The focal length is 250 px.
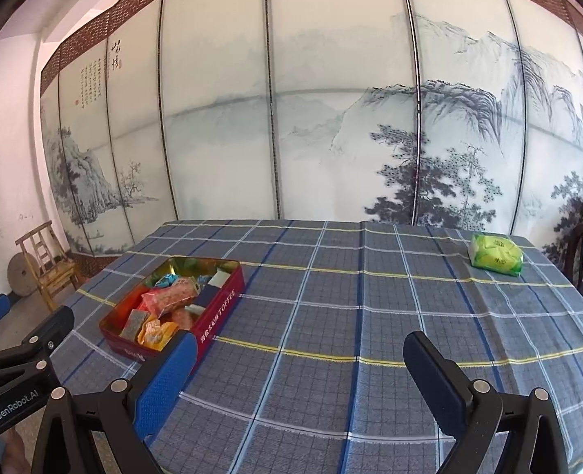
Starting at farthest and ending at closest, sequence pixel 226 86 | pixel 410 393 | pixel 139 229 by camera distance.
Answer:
1. pixel 139 229
2. pixel 226 86
3. pixel 410 393

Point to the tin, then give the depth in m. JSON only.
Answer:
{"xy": [220, 314], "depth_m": 0.371}

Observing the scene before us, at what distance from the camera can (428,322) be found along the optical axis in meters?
0.339

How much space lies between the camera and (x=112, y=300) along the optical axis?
1.427ft

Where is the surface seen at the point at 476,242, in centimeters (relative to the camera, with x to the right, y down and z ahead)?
(43.0, 0.2, 47.3)

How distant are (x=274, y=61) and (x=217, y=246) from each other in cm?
66.0

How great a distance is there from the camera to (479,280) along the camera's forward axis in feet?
1.361

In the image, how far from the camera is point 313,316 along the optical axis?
38.4cm

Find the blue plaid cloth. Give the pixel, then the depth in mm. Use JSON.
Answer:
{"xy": [339, 309], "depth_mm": 393}

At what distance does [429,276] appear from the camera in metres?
0.451

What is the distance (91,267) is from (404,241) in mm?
2105

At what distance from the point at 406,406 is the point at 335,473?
11.3cm

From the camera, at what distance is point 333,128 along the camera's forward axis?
0.782 meters

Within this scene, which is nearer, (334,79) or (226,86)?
(334,79)

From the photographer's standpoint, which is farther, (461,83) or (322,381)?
(461,83)

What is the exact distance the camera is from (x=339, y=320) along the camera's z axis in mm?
369

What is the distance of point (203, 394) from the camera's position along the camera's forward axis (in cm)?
25.3

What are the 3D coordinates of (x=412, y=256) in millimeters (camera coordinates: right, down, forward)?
(282, 40, 536)

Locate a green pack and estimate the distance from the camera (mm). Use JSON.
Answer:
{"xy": [495, 253], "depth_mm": 427}

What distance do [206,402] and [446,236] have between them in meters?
0.696
